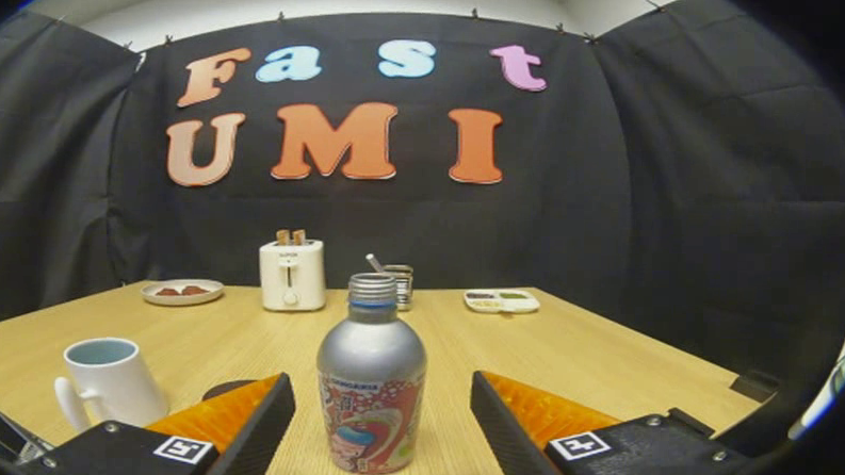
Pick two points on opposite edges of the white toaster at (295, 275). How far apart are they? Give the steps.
Actual size ≈ 14.5 cm
Opposite edges: (260, 278), (324, 274)
Size in pixels = √((324 - 260)² + (278 - 274)²) = 64 px
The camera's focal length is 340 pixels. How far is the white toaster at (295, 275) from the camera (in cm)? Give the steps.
Distance = focal length × actual size / size in pixels = 340 × 14.5 / 64 = 77.0 cm
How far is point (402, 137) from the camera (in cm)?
91.6
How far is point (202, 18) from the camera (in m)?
0.92
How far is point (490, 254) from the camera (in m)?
0.93
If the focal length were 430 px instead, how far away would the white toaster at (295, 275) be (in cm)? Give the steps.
Distance = focal length × actual size / size in pixels = 430 × 14.5 / 64 = 97.4 cm
